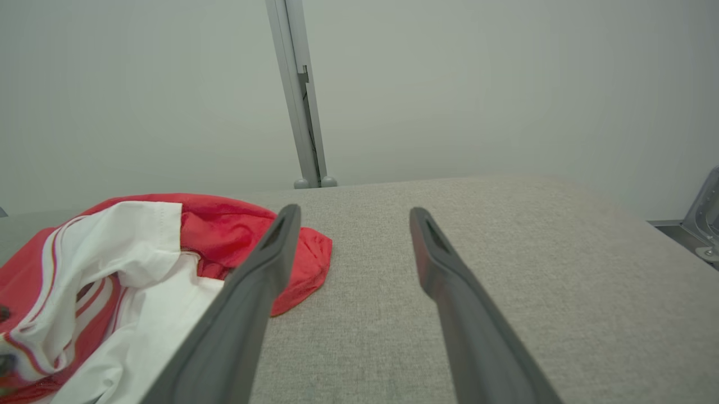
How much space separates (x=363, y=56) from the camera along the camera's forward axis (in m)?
0.55

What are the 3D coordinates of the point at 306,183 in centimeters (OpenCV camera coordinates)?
(-12.9, -3.8, 69.5)

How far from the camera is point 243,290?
0.227 ft

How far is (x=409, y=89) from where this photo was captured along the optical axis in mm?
581

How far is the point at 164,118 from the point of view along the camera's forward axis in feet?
2.04

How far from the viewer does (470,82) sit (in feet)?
1.87

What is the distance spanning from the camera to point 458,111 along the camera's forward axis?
23.65 inches

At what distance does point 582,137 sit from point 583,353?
63.0cm

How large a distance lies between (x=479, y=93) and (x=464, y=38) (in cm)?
11.4

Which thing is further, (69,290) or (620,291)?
(620,291)

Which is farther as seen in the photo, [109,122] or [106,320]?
[109,122]

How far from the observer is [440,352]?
174mm

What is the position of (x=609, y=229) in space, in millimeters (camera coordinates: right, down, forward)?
(256, 32, 270)

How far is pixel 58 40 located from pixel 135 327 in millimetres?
749

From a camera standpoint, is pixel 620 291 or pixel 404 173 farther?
pixel 404 173

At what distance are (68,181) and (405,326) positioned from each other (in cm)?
98.6

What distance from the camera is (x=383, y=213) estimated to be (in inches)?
12.63

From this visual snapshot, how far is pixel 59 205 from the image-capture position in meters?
0.76

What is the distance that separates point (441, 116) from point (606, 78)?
0.35 m

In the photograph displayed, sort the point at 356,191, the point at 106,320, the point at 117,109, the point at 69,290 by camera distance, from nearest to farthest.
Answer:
the point at 69,290 < the point at 106,320 < the point at 356,191 < the point at 117,109

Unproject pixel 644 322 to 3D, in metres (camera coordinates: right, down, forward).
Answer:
(0.198, 0.087, 0.177)

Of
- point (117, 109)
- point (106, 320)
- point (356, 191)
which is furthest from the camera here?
point (117, 109)

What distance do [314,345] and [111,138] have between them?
77.8 centimetres
